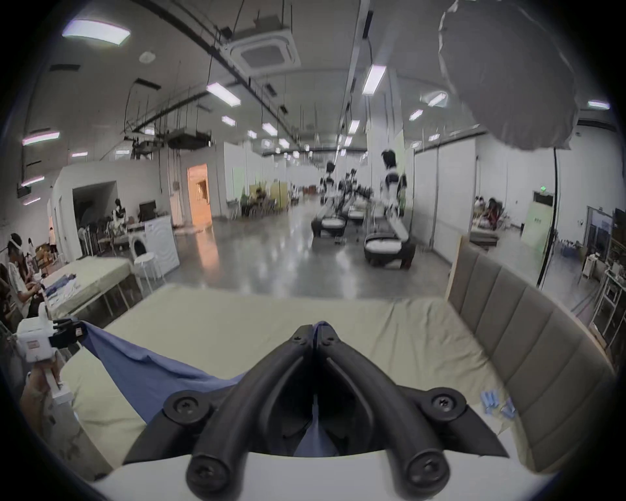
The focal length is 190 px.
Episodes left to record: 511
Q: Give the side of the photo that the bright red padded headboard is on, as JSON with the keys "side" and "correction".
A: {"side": "right", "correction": "The padded headboard is grey-brown, not bright red."}
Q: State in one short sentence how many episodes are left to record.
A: There are 511 episodes left to record.
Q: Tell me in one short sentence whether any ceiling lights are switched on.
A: Yes, several ceiling lights are switched on.
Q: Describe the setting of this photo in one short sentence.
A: It is a large indoor workspace with a shiny grey floor, white walls and several robots in the background.
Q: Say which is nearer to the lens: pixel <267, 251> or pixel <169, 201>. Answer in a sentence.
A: Of the two, pixel <267, 251> and pixel <169, 201>, the one nearest the camera is pixel <267, 251>.
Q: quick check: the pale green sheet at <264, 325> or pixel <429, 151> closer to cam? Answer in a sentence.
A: Between the pale green sheet at <264, 325> and pixel <429, 151>, the lens is nearest to the pale green sheet at <264, 325>.
